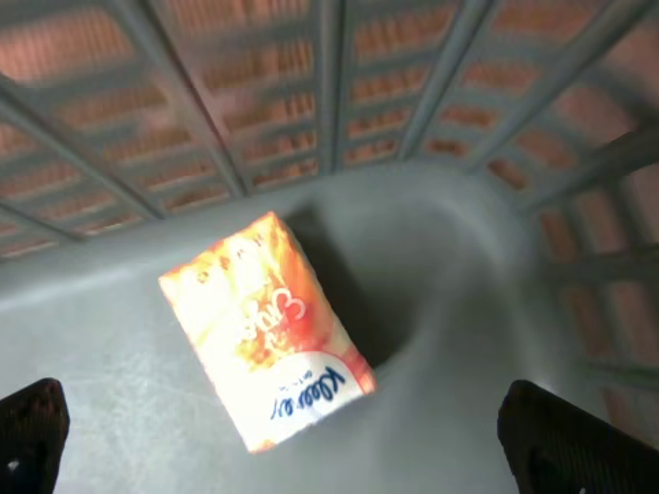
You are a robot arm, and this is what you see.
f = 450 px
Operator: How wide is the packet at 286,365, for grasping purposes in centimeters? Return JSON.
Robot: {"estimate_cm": 5.1}
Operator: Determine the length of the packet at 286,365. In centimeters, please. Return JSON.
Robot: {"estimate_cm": 7.1}
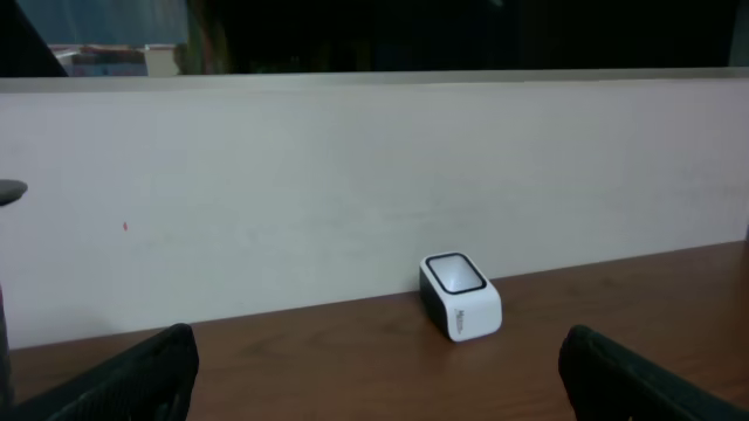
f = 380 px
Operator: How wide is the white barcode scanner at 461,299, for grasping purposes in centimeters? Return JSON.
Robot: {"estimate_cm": 10.7}
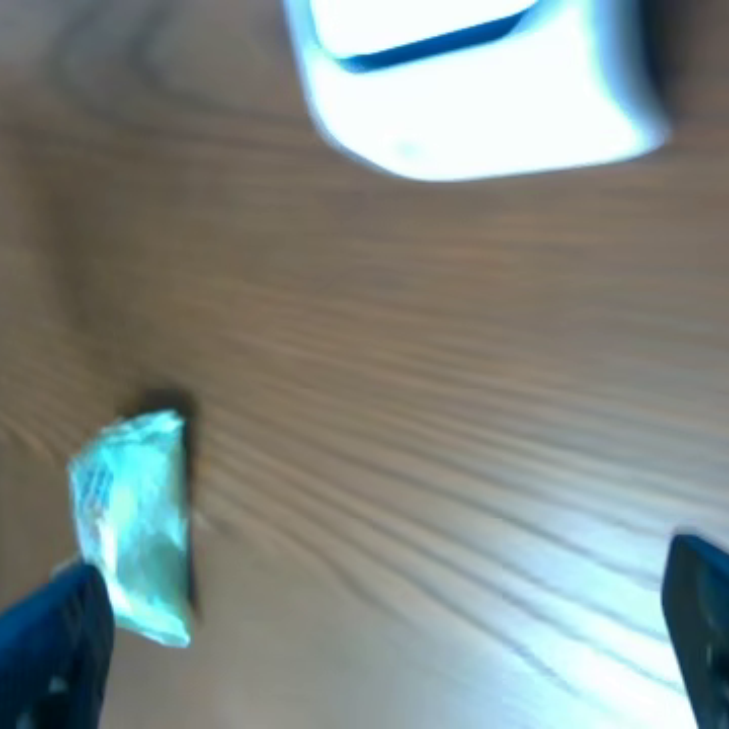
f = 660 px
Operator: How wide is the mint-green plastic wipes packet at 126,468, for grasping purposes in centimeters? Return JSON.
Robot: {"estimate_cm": 5.7}
